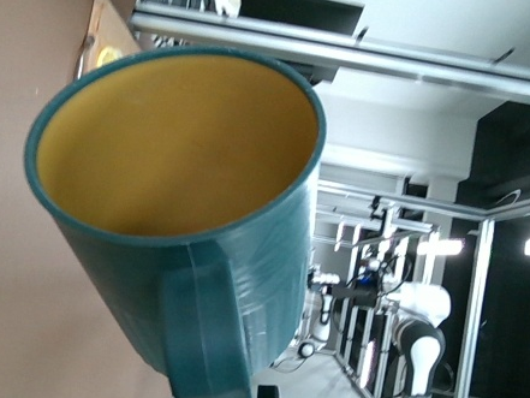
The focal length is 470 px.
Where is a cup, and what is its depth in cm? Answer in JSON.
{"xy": [173, 161], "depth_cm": 17.1}
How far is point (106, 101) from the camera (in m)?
0.15
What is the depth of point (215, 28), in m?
0.79
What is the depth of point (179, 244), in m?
0.10
